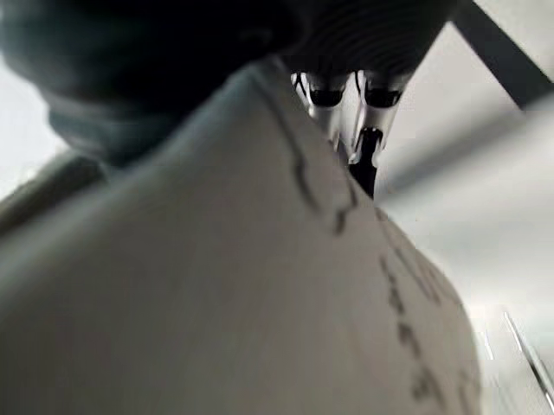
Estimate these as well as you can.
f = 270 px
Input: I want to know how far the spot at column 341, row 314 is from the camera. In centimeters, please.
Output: The spot at column 341, row 314 sits about 5.1 cm away.
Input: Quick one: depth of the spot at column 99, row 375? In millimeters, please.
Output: Approximately 30 mm.
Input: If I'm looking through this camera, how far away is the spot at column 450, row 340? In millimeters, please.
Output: 75 mm or so.
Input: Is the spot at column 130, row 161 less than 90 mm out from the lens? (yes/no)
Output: Yes.
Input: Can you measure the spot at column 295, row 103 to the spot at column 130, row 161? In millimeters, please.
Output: roughly 35 mm
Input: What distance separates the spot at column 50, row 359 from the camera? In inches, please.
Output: About 1.2 in from the camera.
